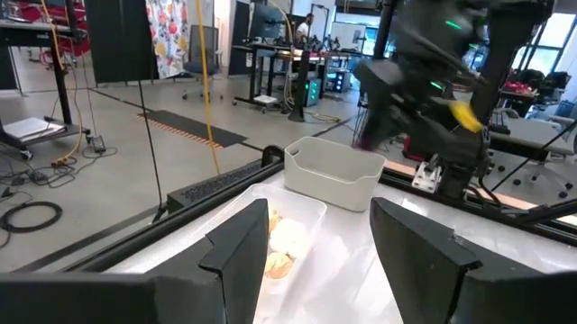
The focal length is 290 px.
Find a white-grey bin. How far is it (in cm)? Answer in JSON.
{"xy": [317, 179], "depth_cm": 57.4}
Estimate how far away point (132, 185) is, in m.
2.169
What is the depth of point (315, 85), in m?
4.409
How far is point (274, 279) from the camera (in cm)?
35.4
